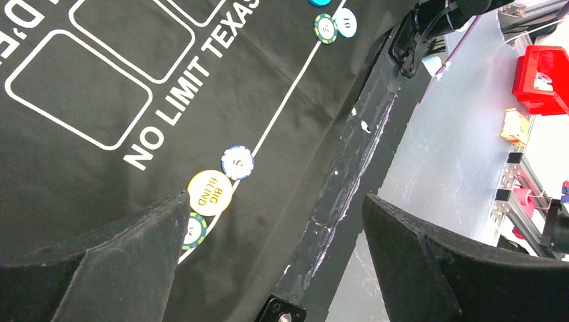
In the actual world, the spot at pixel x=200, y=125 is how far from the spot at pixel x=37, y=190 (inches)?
6.0 in
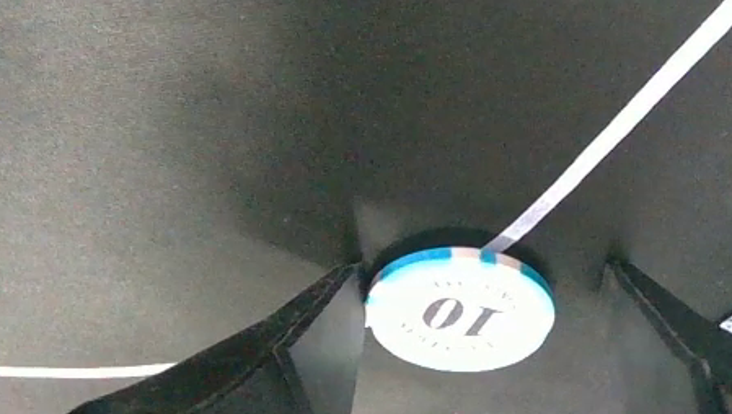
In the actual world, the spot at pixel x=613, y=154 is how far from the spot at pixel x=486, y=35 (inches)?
1.3 in
